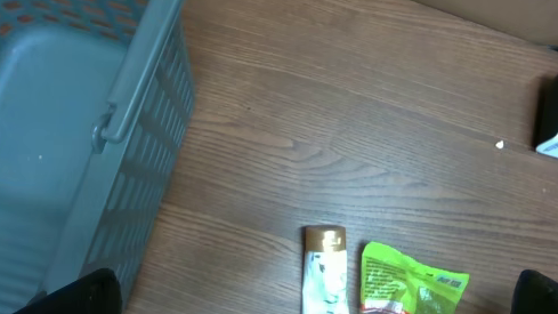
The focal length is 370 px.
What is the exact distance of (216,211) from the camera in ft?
1.523

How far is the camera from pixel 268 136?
0.482m

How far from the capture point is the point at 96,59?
0.491m

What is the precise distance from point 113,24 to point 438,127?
1.406 ft

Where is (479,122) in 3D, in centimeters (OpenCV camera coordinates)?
(28.3, -4.8, 49.9)

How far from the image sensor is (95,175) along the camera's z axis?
0.224 m

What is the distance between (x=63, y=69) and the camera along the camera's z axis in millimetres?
487

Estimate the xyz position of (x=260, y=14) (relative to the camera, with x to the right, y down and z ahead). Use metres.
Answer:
(-0.024, -0.195, 0.510)

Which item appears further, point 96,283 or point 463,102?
point 463,102

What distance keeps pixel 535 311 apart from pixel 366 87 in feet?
1.477

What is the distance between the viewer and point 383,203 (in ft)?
1.557

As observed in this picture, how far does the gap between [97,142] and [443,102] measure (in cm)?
44.0

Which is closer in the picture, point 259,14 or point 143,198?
point 143,198

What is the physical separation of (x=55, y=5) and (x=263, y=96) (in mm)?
253

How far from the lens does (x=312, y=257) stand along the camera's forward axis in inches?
16.95

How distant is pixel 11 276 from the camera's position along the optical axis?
443mm

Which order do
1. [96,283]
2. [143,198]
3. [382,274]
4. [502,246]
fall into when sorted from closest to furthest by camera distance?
[96,283] → [143,198] → [382,274] → [502,246]

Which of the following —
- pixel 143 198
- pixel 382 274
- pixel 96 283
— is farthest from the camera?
pixel 382 274

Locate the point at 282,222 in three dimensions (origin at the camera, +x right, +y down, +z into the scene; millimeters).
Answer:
(5, 81, 466)

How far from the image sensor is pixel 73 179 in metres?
0.464

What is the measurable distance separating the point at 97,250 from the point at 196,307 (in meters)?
0.214

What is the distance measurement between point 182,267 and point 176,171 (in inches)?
4.56

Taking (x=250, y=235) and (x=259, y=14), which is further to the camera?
(x=259, y=14)
